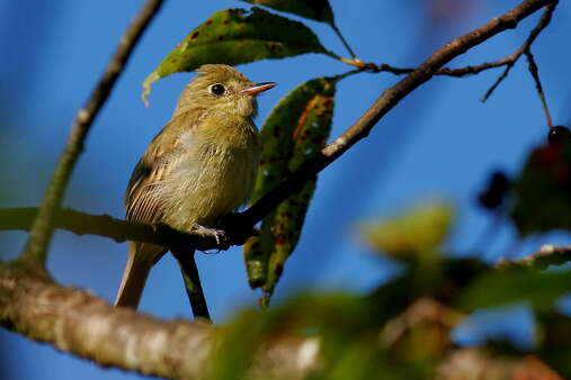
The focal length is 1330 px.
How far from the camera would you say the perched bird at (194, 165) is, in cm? 65.1 cm.
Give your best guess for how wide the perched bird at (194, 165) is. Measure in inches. I'd estimate 2.2 in.
